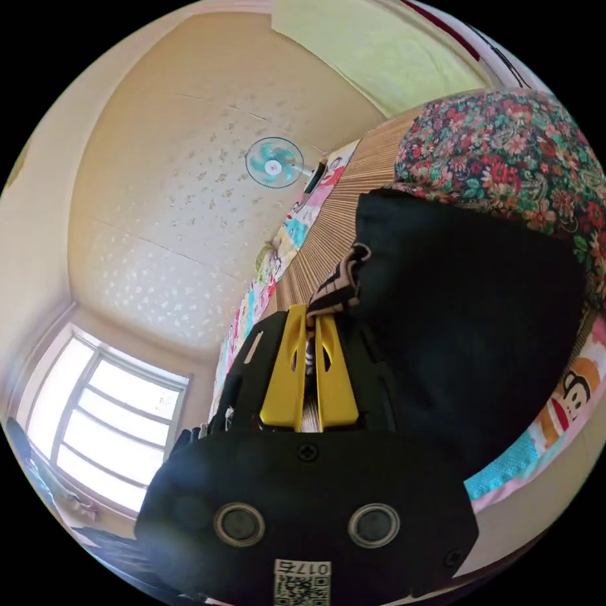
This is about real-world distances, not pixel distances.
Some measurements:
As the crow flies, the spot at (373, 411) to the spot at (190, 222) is 1.63 m.
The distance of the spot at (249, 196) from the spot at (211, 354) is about 1.73 m.
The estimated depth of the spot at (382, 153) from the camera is 0.40 m.
